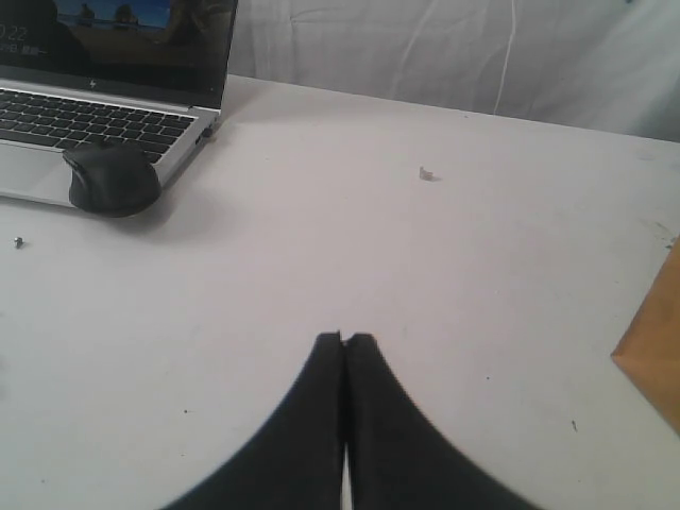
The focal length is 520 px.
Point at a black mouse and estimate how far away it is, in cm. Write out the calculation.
Pixel: (112, 179)
Opposite edges: (107, 144), (119, 216)
Size in pixels = √((119 - 107)² + (216 - 144)²) = 73 px
Actual size ≈ 5.9 cm
Distance from the camera = focal length × actual size / size in pixels = 520 × 5.9 / 73 = 42.0 cm
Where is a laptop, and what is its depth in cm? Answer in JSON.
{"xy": [101, 101], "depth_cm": 56.3}
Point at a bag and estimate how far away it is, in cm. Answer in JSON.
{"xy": [653, 352], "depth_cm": 32.8}
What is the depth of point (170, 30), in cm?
56.4
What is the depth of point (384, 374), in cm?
9.5
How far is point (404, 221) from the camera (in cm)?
46.7
